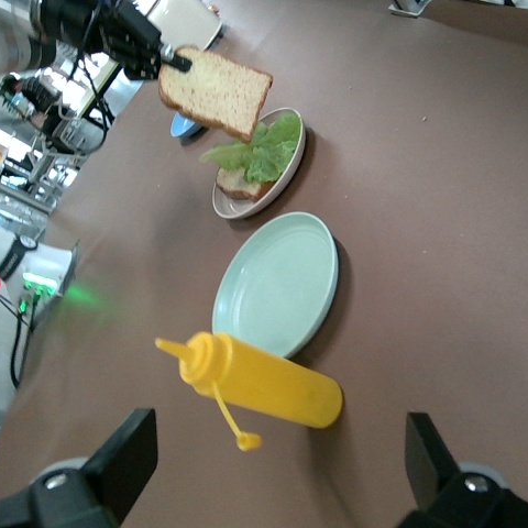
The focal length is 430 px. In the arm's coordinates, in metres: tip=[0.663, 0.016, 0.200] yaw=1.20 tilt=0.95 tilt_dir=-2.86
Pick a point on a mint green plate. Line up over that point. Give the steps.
Mint green plate: at (279, 281)
Spot straight below the gripper: (484, 471)
Error right in the picture ~ -0.196 m
Error up in the picture ~ 0.231 m
Picture right, in the arm's axes = (cos(yaw), sin(yaw)) = (cos(1.20), sin(1.20)) = (0.362, 0.932)
Picture up, in the arm's axes = (-sin(yaw), cos(yaw)) = (-0.932, 0.362)
Move = error right * picture right + error up * picture up = -0.196 * (0.362, 0.932) + 0.231 * (-0.932, 0.362) = (-0.286, -0.099) m
Goal = tip + move = (0.663, 0.016) + (-0.286, -0.099) = (0.377, -0.083) m
Length of the move = sqrt((-0.286)**2 + (-0.099)**2) = 0.303 m
Already lined up (within 0.02 m)? 0.303 >= 0.02, so no
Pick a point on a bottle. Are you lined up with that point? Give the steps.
Bottle: at (226, 369)
Spot straight below the gripper: (484, 471)
Error right in the picture ~ -0.097 m
Error up in the picture ~ 0.057 m
Picture right, in the arm's axes = (cos(yaw), sin(yaw)) = (cos(1.20), sin(1.20)) = (0.362, 0.932)
Picture up, in the arm's axes = (-sin(yaw), cos(yaw)) = (-0.932, 0.362)
Move = error right * picture right + error up * picture up = -0.097 * (0.362, 0.932) + 0.057 * (-0.932, 0.362) = (-0.088, -0.070) m
Goal = tip + move = (0.663, 0.016) + (-0.088, -0.070) = (0.575, -0.054) m
Length of the move = sqrt((-0.088)**2 + (-0.070)**2) = 0.112 m
Lined up (within 0.02 m)? 0.112 >= 0.02, so no
